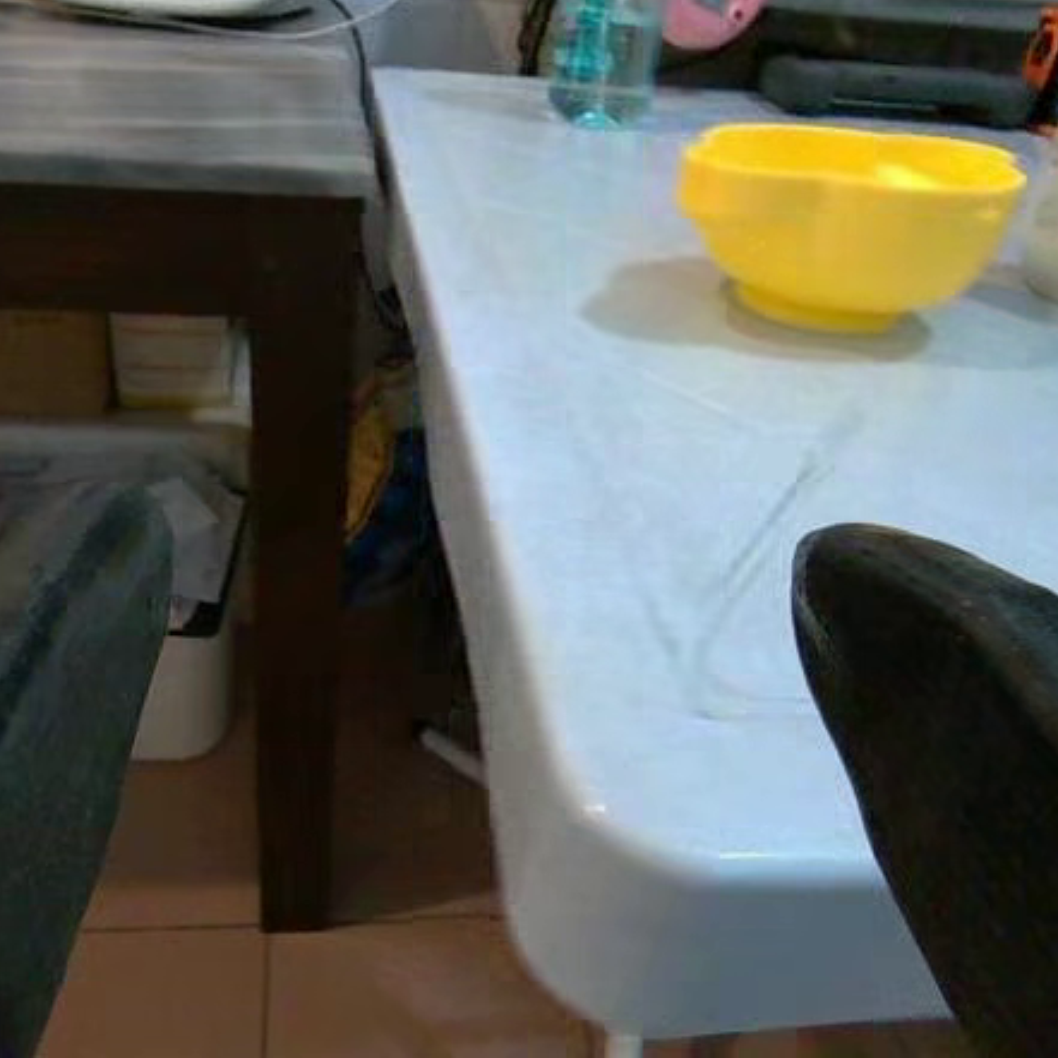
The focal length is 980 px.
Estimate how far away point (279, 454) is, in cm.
62.3
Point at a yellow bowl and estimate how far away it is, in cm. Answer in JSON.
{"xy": [836, 229], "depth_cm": 31.0}
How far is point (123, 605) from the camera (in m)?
0.087
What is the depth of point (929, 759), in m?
0.078
